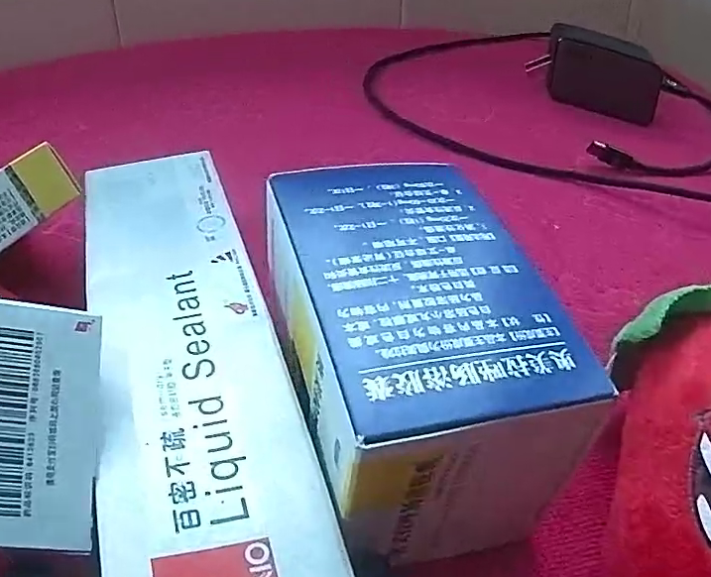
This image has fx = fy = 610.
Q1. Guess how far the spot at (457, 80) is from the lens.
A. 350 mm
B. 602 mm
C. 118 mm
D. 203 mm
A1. A

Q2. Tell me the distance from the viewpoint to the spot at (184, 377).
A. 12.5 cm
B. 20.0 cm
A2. A

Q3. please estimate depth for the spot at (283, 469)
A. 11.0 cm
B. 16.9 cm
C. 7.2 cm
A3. A

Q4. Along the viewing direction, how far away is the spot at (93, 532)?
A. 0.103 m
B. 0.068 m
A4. A

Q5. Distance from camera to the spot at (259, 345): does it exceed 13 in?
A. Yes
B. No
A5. B

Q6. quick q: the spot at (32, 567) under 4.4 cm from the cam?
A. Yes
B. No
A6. B

